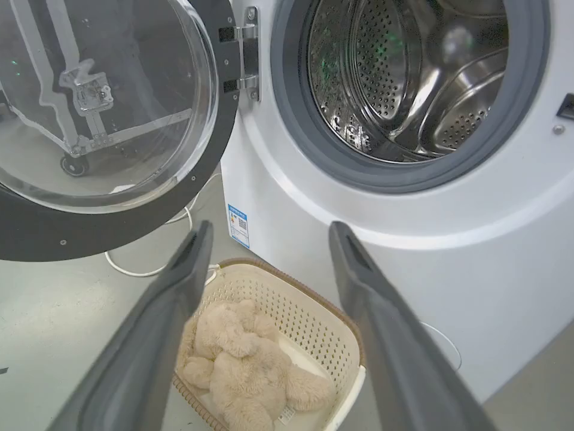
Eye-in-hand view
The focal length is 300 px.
1. What distance is the spot at x=97, y=236 from the camera at?
15.6 inches.
2. Point to the open drum.
x=406, y=78
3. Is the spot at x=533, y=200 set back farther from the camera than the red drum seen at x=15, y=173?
I can't find the red drum in this picture.
4. The spot at x=222, y=203 and the spot at x=155, y=249: which of them is farther from the lens?
The spot at x=222, y=203.
